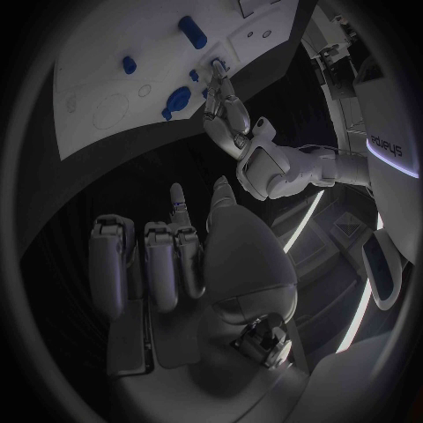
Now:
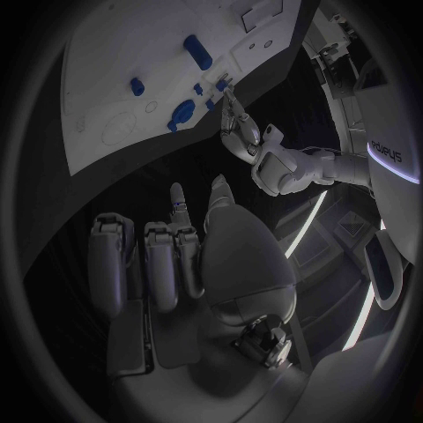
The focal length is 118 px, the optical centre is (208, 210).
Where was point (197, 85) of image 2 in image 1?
[193, 71]
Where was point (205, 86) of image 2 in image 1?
[202, 73]
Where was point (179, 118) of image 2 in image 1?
[174, 106]
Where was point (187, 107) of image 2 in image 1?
[182, 95]
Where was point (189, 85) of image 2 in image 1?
[185, 71]
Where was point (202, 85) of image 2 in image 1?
[198, 71]
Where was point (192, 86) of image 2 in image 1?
[188, 72]
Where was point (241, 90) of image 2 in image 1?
[238, 81]
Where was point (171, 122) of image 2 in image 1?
[165, 110]
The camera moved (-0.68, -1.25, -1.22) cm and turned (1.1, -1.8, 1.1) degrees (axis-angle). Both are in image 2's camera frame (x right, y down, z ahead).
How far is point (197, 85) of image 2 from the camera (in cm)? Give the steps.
Match in image 1: (193, 71)
Lens distortion: too large to triangulate
Depth ~ 18.6 cm
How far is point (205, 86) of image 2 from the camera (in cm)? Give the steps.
Match in image 1: (202, 73)
Lens distortion: too large to triangulate
Depth ~ 21.0 cm
